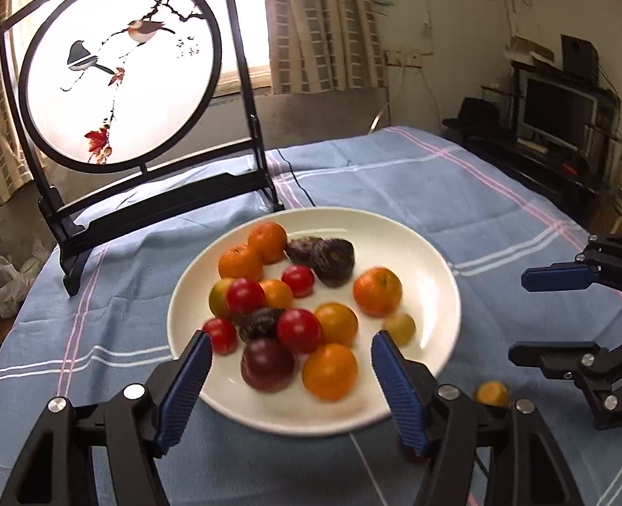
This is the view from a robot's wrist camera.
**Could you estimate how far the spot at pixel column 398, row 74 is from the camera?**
Measured from the camera, the spot at pixel column 398, row 74 is 1.010 m away.

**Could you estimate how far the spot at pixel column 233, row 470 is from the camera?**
Measured from the camera, the spot at pixel column 233, row 470 is 0.146 m away.

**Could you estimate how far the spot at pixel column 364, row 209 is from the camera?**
Measured from the camera, the spot at pixel column 364, row 209 is 0.399 m away.

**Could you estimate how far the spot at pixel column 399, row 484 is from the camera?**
Measured from the camera, the spot at pixel column 399, row 484 is 0.132 m away.

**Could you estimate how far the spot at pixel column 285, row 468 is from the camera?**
Measured from the camera, the spot at pixel column 285, row 468 is 0.149 m away.

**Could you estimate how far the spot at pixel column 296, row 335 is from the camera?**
Measured from the camera, the spot at pixel column 296, row 335 is 0.178 m away.

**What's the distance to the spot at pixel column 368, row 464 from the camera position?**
The estimated depth of the spot at pixel column 368, row 464 from the camera is 0.147 m.

